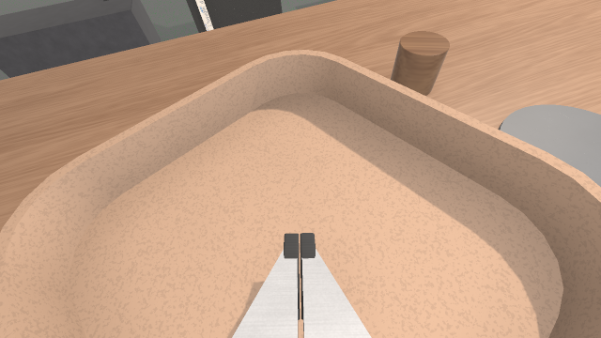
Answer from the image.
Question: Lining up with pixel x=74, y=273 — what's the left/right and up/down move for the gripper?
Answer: left: 5.4 inches, down: 1.2 inches

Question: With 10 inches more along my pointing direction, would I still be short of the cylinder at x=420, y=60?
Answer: no

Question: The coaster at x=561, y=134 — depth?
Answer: 7.3 inches

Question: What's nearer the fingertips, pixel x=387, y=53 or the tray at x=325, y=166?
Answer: the tray at x=325, y=166

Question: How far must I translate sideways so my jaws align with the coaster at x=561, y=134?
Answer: right: 7.6 inches

